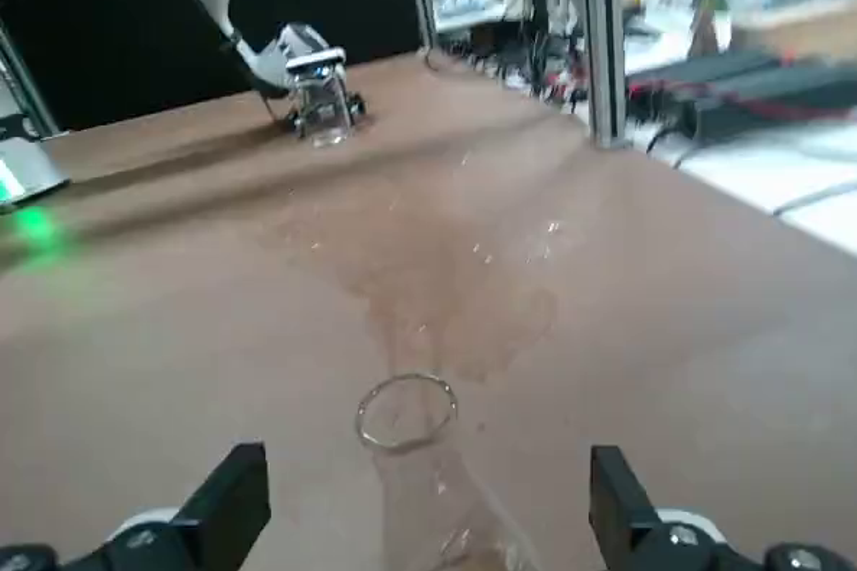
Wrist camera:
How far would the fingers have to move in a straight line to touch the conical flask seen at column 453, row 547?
around 0.177 meters
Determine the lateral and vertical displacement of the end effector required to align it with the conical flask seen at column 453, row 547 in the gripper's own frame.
right: 0.003 meters, down: 0.119 meters
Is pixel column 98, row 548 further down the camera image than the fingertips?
yes
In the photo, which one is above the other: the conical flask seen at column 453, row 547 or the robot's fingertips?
the robot's fingertips
